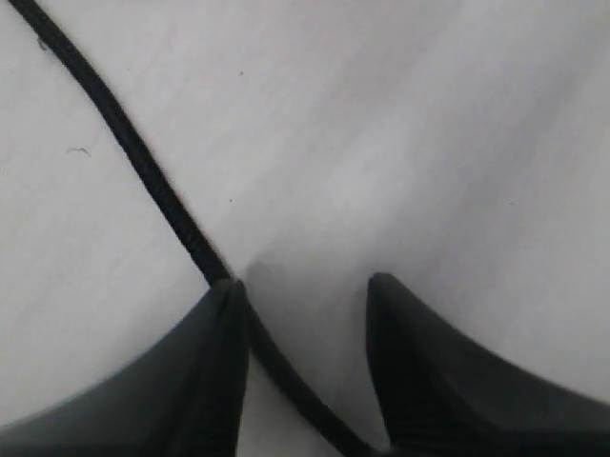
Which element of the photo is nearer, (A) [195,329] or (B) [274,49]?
(A) [195,329]

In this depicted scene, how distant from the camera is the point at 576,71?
0.468 ft

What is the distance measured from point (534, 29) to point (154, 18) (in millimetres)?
119

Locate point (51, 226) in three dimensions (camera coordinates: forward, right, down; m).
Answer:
(0.144, -0.077, 0.006)

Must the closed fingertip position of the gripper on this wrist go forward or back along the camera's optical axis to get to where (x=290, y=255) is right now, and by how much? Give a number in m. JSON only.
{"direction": "forward", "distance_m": 0.020}

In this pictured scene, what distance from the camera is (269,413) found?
0.133 m

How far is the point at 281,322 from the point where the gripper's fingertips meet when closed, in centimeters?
1.9

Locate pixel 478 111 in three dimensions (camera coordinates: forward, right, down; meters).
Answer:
(0.143, 0.053, -0.029)

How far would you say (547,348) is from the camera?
13.2 cm

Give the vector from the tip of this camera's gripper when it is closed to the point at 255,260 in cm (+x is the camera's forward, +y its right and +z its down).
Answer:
(2.0, -1.6, -1.6)

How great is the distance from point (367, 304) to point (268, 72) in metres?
0.078

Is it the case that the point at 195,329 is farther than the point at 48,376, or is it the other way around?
the point at 48,376

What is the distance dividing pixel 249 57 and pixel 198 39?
0.057ft

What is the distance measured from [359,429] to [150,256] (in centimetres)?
7.8

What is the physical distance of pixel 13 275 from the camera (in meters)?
0.143

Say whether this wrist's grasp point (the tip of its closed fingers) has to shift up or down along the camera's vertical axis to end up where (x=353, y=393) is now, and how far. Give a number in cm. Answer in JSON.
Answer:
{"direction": "down", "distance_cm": 2.1}

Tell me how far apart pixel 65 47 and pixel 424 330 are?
13.9cm

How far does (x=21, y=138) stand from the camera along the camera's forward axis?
14.9cm

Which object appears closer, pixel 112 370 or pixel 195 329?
pixel 195 329

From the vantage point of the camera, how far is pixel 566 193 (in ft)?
0.452

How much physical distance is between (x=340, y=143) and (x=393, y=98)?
0.070ft

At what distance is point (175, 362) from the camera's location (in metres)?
0.077

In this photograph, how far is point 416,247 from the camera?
5.43 inches

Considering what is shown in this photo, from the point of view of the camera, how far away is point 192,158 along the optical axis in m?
0.145

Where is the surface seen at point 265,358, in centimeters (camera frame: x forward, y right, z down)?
(13.5, -1.1, 4.3)
